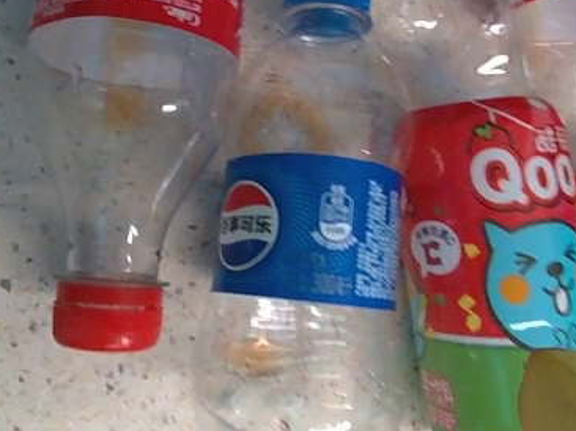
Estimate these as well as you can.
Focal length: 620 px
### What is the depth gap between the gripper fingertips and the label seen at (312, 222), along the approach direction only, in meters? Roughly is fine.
about 0.08 m

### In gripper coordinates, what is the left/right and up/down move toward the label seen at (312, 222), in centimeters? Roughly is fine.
2 cm to the right / 2 cm down

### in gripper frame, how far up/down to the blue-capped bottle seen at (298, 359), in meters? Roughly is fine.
0.05 m down

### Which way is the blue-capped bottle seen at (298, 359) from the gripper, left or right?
right

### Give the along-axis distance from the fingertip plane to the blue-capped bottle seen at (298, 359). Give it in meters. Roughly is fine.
about 0.05 m

